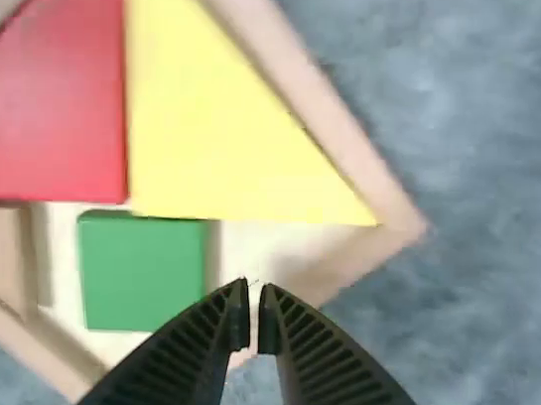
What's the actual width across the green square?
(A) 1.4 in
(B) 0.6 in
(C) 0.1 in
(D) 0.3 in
(A) 1.4 in
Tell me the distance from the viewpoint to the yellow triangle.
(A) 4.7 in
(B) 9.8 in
(A) 4.7 in
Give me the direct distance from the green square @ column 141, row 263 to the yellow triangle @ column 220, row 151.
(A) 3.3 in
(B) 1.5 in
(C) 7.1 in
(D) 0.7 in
(B) 1.5 in
